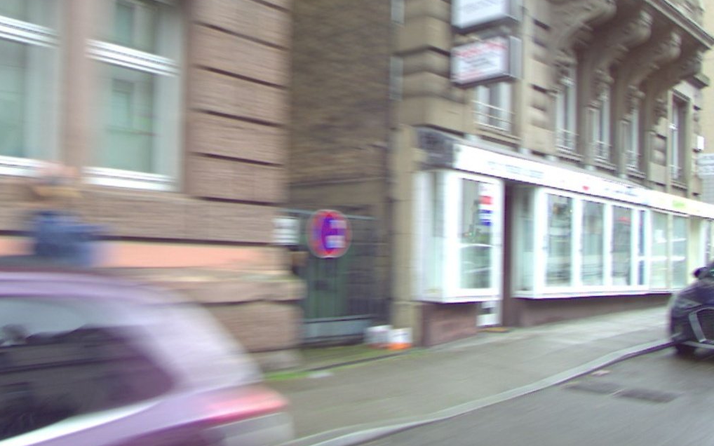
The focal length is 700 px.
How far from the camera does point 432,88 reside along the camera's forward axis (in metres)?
9.72

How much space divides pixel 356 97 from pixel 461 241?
8.25 ft

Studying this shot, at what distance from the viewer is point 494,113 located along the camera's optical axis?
11218mm

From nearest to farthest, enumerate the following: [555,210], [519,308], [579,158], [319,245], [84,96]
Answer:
[84,96] → [319,245] → [519,308] → [555,210] → [579,158]

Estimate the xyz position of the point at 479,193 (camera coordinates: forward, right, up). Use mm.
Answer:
(10483, 1691, 392)

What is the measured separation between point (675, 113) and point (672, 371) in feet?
32.7

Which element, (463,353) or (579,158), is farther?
(579,158)

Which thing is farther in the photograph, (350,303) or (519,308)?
(519,308)

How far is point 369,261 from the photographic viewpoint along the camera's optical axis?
10.1 m

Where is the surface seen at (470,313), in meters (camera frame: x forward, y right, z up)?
(10.06, 1.52, -1.20)

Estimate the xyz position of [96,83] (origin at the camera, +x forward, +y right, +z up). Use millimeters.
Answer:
(5774, -2252, 1174)

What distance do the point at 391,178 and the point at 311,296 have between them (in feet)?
6.55

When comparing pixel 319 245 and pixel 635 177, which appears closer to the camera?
pixel 319 245

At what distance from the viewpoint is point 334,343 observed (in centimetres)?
941

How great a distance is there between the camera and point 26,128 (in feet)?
18.1

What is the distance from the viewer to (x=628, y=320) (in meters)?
12.6

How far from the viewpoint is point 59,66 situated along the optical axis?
5.55 m

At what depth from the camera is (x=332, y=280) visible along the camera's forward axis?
9.33 metres

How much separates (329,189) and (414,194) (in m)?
1.56

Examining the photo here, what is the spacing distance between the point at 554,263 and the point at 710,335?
10.8 ft

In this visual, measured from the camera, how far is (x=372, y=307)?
996cm

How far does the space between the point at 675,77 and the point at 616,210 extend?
3.40 meters

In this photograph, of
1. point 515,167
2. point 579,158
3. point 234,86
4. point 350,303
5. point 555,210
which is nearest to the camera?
point 234,86
